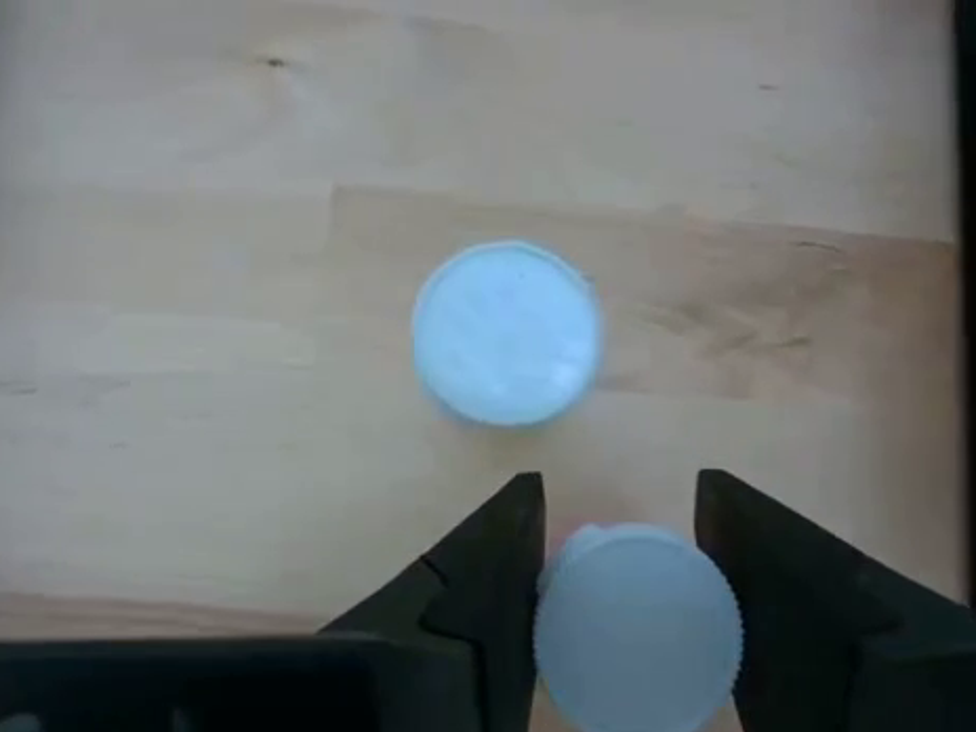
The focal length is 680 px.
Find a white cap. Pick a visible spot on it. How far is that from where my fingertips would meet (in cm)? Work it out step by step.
Where the fingertips would meet: at (618, 504), depth ≈ 11.0 cm
White cap: at (640, 613), depth ≈ 8.0 cm
Forward = object depth - fingertip depth = 8.0 - 11.0 = -3.0 cm
Right of the fingertips ≈ 0.0 cm
Down from the fingertips ≈ 0.8 cm
Distance = sqrt(forward^2 + right^2 + down^2) = sqrt((-3.0)^2 + 0.0^2 + 0.8^2) = 3.1 cm
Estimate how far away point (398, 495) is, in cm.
15.1
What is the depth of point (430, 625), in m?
0.060
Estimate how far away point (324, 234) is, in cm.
15.7
